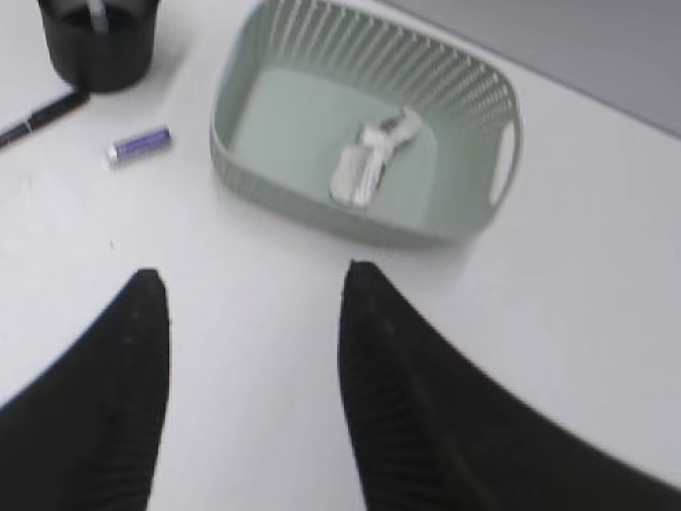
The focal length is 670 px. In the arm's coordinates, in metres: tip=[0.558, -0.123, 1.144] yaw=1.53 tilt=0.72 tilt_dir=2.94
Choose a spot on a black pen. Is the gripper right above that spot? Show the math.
Black pen: at (77, 98)
Spot straight below the gripper: (174, 361)
Offset right in the picture ≈ -0.078 m
Offset up in the picture ≈ 0.192 m
Picture right, in the arm's axes = (cos(yaw), sin(yaw)) = (cos(1.53), sin(1.53)) = (0.041, 0.999)
Picture up, in the arm's axes = (-sin(yaw), cos(yaw)) = (-0.999, 0.041)
Move = offset right × picture right + offset up × picture up = -0.078 × (0.041, 0.999) + 0.192 × (-0.999, 0.041) = (-0.195, -0.070) m
New position = tip + move = (0.558, -0.123) + (-0.195, -0.070) = (0.363, -0.193) m
Distance to move = √((-0.195)² + (-0.070)²) = 0.207 m
Lined up (within 0.02 m)? 0.207 ≥ 0.02, so no
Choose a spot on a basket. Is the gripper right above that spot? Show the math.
Basket: at (319, 69)
Spot straight below the gripper: (174, 361)
Offset right in the picture ≈ 0.112 m
Offset up in the picture ≈ 0.228 m
Picture right, in the arm's axes = (cos(yaw), sin(yaw)) = (cos(1.53), sin(1.53)) = (0.041, 0.999)
Picture up, in the arm's axes = (-sin(yaw), cos(yaw)) = (-0.999, 0.041)
Move = offset right × picture right + offset up × picture up = 0.112 × (0.041, 0.999) + 0.228 × (-0.999, 0.041) = (-0.223, 0.121) m
New position = tip + move = (0.558, -0.123) + (-0.223, 0.121) = (0.335, -0.002) m
Distance to move = √((-0.223)² + 0.121²) = 0.254 m
Lined up (within 0.02 m)? 0.254 ≥ 0.02, so no
